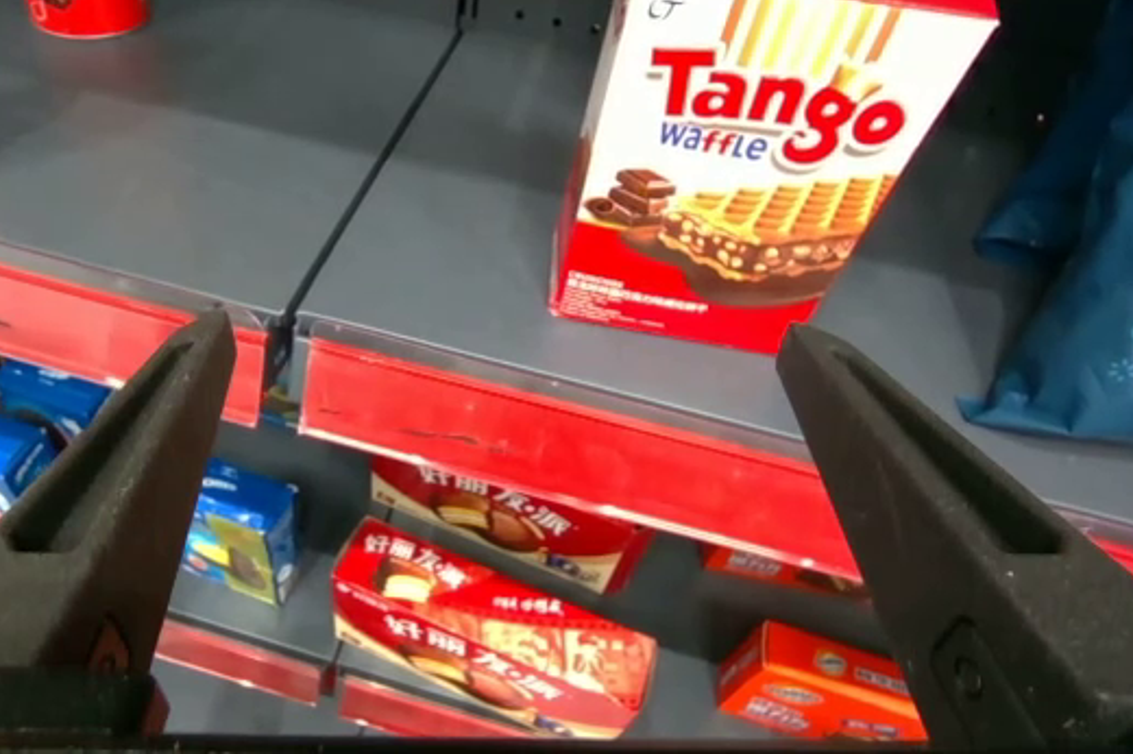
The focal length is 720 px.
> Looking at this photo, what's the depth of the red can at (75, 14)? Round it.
About 17 inches from the camera.
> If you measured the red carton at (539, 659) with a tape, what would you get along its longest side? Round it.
9 inches.
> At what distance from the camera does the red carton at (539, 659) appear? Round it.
Somewhere near 20 inches.
